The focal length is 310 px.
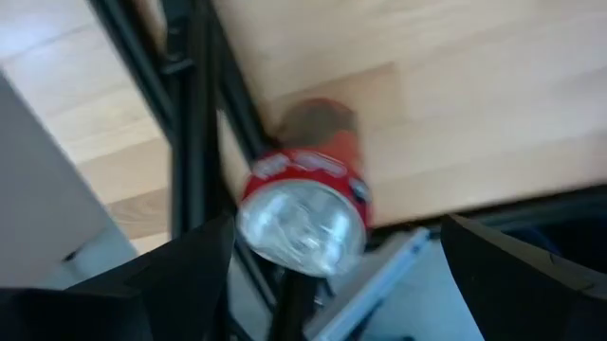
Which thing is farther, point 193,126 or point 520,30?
point 520,30

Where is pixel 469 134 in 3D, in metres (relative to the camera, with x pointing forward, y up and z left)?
(0.240, 0.031, -0.128)

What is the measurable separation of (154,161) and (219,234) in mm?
229

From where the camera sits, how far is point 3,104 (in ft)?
3.35

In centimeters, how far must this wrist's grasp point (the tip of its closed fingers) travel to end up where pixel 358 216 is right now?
3.1

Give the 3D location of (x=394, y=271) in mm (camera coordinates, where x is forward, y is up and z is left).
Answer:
(253, -81, -72)

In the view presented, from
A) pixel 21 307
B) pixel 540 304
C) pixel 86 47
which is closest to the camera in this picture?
pixel 21 307

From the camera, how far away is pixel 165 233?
32.8cm

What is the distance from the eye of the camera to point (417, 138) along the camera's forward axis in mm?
247

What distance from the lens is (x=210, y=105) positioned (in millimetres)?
164

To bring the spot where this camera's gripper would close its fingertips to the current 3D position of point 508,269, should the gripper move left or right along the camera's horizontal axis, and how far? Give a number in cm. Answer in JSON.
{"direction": "right", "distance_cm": 3.9}

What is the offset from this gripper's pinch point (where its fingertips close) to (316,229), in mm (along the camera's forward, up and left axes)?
(31, -7, 6)

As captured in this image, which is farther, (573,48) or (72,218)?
(72,218)

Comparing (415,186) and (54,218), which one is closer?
(415,186)

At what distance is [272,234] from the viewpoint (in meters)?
0.14

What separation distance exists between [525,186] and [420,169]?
9.0cm

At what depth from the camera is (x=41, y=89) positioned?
26.2 centimetres

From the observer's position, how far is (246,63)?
234 millimetres

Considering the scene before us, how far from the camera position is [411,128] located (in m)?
0.24

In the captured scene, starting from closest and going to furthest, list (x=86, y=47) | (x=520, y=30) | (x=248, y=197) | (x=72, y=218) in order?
(x=248, y=197) → (x=520, y=30) → (x=86, y=47) → (x=72, y=218)

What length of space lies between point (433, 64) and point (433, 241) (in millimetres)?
166

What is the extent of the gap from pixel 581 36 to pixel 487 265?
0.21 metres

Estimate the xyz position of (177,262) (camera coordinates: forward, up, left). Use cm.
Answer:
(7.0, -2.1, 3.0)

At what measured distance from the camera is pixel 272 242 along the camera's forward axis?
0.14 metres

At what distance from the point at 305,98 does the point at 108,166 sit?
0.681ft

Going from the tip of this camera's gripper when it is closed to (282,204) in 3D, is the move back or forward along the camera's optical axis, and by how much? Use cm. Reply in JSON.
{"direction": "forward", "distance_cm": 2.9}

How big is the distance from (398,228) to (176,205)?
206 mm
